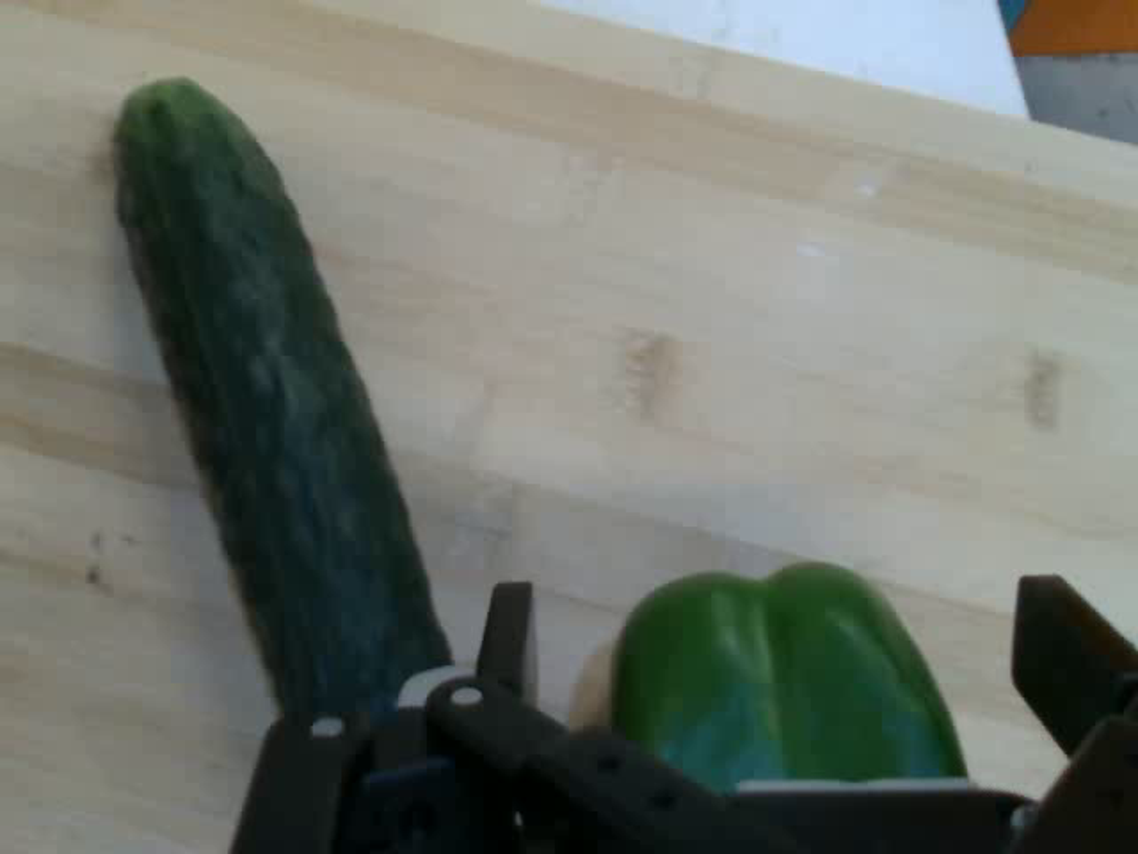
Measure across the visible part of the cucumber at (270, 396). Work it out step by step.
Actual size ≈ 3.8 cm
Opposite edges: (185, 425), (354, 369)
Size in the image = sqrt((354 - 185)^2 + (425 - 369)^2) = 178 px
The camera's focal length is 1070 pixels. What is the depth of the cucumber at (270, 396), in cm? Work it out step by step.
Distance from the camera = focal length * actual size / size in the image = 1070 * 3.8 / 178 = 22.8 cm
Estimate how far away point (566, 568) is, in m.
0.25
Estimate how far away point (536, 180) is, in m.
0.29
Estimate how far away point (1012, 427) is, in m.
0.27
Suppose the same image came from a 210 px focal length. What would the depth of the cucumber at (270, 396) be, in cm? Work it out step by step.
Distance from the camera = focal length * actual size / size in the image = 210 * 3.8 / 178 = 4.5 cm
